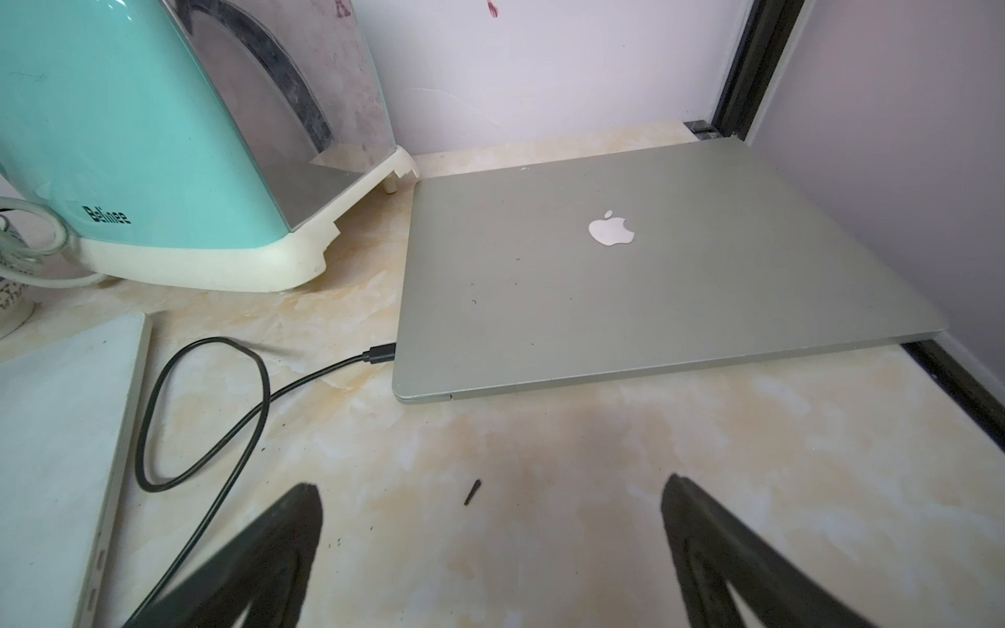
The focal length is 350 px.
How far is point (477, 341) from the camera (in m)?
0.23
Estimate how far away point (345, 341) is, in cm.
24.4
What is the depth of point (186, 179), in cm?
19.6
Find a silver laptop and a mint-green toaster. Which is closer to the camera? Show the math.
Silver laptop: at (625, 305), depth ≈ 23.5 cm
Mint-green toaster: at (135, 135), depth ≈ 18.7 cm
Depths: 18.7 < 23.5
Closer: mint-green toaster
